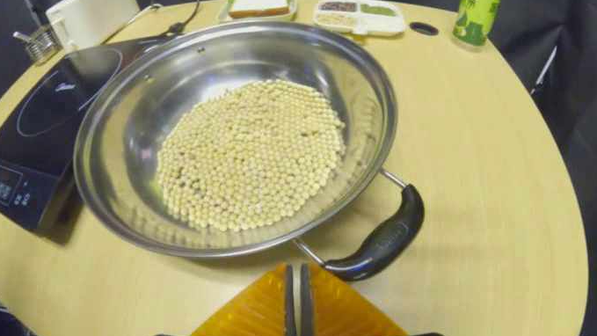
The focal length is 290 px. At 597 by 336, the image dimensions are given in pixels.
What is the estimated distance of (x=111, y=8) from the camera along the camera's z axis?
44.5cm

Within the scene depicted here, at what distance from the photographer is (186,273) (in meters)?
0.20

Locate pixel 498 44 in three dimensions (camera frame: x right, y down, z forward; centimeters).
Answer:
(61.3, -41.5, 61.9)

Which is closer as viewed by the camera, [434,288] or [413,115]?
[434,288]

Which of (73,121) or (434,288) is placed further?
(73,121)

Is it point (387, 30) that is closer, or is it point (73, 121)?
point (73, 121)

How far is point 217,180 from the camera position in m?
0.23

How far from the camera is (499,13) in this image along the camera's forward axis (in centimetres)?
52.9

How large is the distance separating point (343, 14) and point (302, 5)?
119 mm

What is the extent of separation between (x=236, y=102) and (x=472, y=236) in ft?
0.88

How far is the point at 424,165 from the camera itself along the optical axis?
25.4 centimetres

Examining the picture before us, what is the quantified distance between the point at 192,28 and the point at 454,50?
1.587 feet

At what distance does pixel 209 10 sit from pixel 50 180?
0.52m

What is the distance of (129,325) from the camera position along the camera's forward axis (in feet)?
0.55

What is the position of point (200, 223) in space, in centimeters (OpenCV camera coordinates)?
(-7.6, 5.0, 20.8)

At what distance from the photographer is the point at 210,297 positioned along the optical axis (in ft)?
0.62

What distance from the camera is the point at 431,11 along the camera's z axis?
1.610 ft
